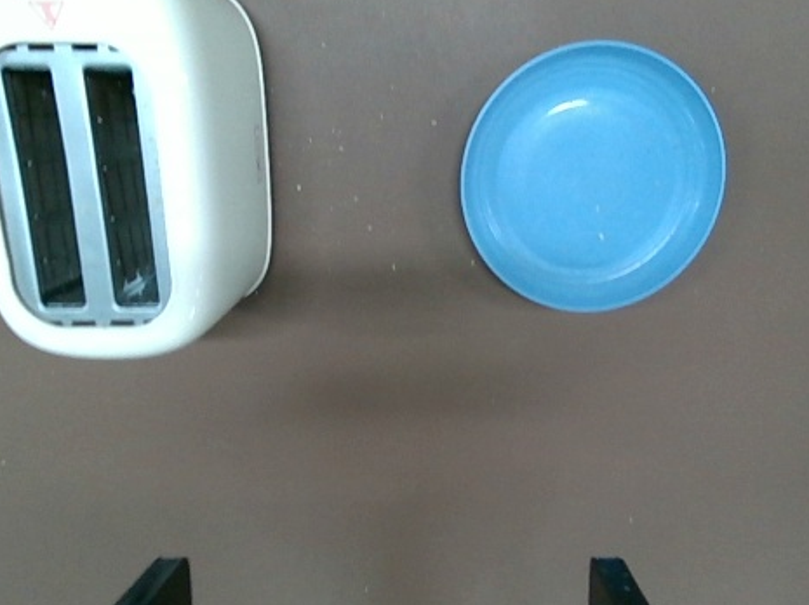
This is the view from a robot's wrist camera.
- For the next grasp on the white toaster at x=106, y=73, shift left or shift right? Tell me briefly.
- Left, that's it.
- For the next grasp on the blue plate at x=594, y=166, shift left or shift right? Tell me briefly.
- Right, that's it.
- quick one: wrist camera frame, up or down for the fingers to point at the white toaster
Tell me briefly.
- In the picture, up.
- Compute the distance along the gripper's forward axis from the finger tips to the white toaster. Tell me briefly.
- Roughly 20.9cm.
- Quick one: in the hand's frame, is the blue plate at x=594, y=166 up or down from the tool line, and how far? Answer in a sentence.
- It's 14.6cm up in the gripper's frame.
